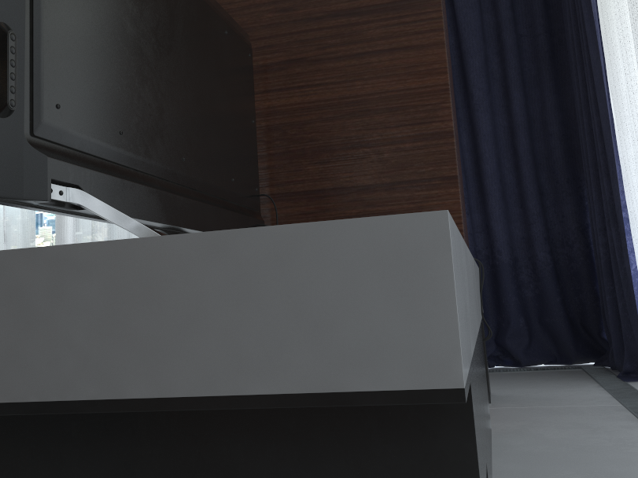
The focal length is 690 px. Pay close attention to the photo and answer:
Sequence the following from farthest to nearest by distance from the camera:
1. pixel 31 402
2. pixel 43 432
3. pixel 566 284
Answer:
pixel 566 284, pixel 43 432, pixel 31 402

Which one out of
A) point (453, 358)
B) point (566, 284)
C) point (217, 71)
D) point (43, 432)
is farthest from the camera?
point (566, 284)

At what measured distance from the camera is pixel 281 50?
233 cm

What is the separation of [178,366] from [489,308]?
3.16 metres

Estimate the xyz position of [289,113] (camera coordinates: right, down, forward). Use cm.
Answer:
(-10, -42, 230)

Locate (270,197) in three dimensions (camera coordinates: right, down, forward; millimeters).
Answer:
(-147, -125, 2089)

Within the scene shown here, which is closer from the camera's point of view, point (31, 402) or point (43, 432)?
point (31, 402)

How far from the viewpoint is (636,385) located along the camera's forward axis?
9.20 feet

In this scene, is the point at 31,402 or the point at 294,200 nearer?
the point at 31,402

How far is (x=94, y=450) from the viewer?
1.02m

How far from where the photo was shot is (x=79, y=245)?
852 mm

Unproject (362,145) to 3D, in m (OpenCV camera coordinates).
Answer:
(0.14, -0.30, 2.24)

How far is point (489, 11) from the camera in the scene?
3.88m

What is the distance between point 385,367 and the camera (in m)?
0.75

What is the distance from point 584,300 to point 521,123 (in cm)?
98

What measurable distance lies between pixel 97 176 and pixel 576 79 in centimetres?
284

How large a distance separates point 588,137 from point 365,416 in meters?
2.75

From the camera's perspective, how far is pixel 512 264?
3.69m

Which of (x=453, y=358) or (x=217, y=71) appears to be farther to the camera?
(x=217, y=71)

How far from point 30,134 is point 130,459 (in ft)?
1.67

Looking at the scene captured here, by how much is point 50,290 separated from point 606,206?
284 centimetres

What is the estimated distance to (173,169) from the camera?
1.54 m

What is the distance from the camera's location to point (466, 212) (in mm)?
3738
